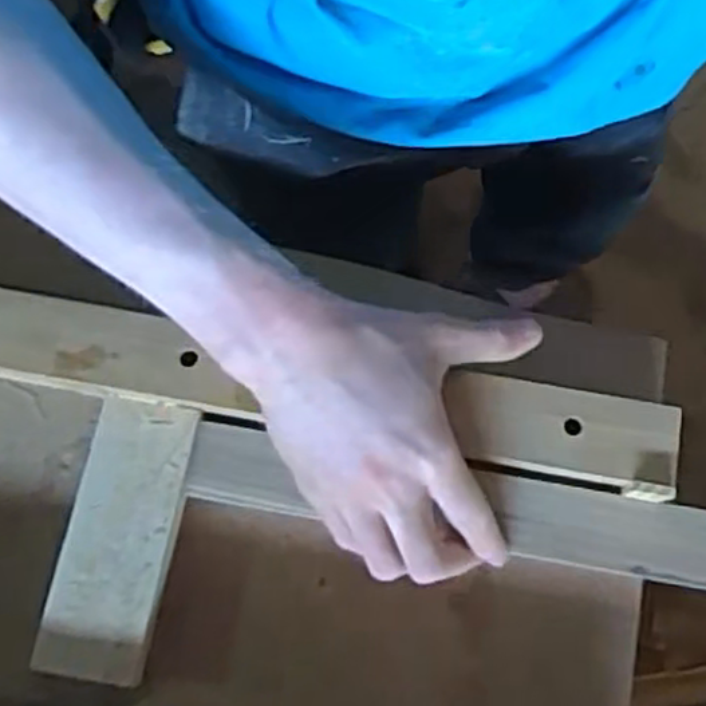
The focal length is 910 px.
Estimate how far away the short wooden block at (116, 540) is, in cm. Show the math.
Opposite edges: (151, 400), (81, 681)
True span ≈ 14.8 cm
Span in pixels = √((151 − 81)² + (681 − 400)²) = 290 px
Distance from the camera = focal length × true span ÷ span in pixels = 910 × 14.8 ÷ 290 = 46.4 cm
